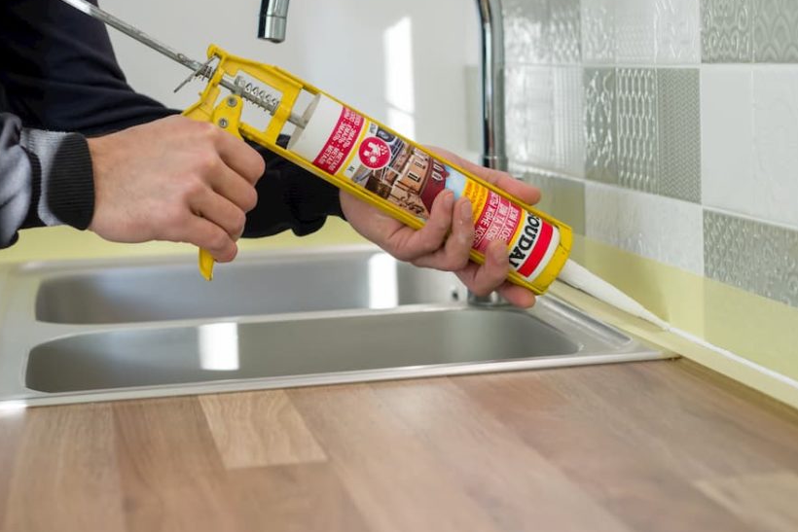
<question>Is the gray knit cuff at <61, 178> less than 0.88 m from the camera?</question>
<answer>No.</answer>
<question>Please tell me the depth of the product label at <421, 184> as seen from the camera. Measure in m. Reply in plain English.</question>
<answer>The product label at <421, 184> sits 1.48 m from the camera.</answer>
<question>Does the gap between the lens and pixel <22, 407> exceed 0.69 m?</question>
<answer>Yes.</answer>
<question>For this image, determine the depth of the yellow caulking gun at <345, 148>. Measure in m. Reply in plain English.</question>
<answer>The camera sees the yellow caulking gun at <345, 148> at a depth of 1.45 m.</answer>
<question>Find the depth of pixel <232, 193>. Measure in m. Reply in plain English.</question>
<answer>Looking through the camera, pixel <232, 193> is about 1.43 m away.</answer>
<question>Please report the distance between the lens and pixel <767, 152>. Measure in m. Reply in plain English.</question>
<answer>The depth of pixel <767, 152> is 1.41 m.</answer>
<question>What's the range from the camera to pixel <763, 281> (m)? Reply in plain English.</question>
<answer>Measured from the camera, pixel <763, 281> is 1.43 m away.</answer>
